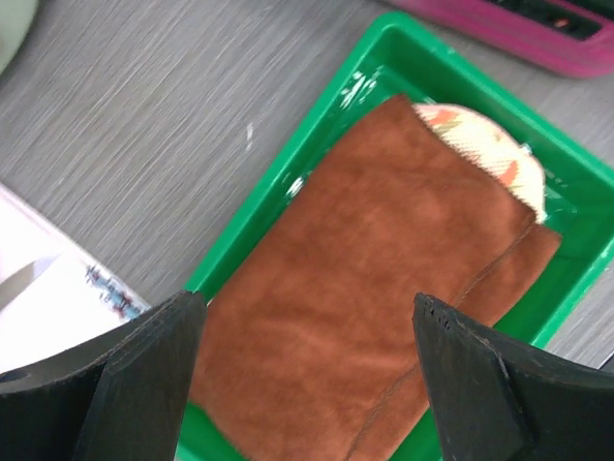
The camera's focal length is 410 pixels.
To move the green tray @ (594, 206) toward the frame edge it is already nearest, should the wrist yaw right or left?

Left

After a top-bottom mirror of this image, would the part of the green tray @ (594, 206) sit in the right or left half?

Right

